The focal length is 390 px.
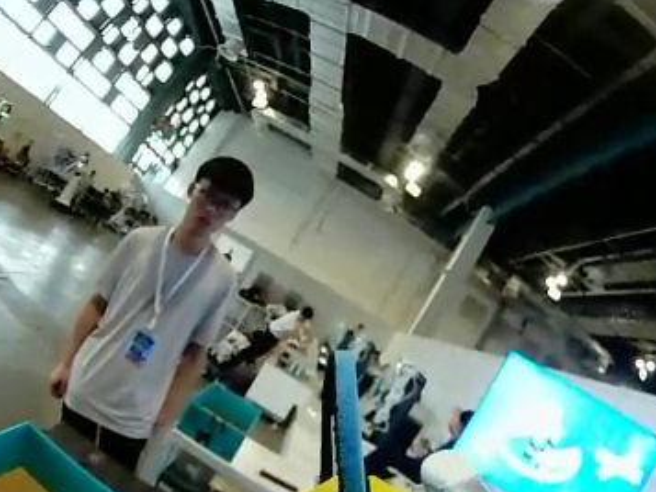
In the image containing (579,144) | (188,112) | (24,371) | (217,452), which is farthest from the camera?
(188,112)

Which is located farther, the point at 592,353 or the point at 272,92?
the point at 272,92

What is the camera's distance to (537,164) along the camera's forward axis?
4687 mm

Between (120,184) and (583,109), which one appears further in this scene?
(120,184)

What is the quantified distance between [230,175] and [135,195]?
738.8cm

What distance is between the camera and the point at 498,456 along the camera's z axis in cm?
159.1

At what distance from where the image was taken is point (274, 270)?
25.176 ft

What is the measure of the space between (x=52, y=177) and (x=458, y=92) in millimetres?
7398

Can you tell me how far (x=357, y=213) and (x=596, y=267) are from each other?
4739mm

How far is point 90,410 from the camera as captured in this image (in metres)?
1.051

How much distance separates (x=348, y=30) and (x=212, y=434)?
4.689 meters

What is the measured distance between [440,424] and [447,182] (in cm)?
425.6

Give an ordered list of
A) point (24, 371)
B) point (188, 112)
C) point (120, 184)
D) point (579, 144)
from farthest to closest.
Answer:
point (188, 112) > point (120, 184) > point (579, 144) > point (24, 371)

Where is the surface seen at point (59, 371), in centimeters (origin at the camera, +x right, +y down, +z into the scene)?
(-96.3, 38.0, 108.6)

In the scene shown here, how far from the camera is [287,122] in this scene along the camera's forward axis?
823.1 centimetres

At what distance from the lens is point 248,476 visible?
54.81 inches

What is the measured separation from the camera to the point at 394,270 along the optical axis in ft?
25.200

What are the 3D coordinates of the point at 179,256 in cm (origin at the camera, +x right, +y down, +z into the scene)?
(-48.8, 1.7, 121.7)

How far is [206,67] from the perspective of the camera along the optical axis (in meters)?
7.903

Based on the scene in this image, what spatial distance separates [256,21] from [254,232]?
4.251m

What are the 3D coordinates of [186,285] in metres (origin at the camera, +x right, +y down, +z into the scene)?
(-0.463, 0.114, 1.212)

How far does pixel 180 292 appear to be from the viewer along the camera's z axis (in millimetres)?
1202
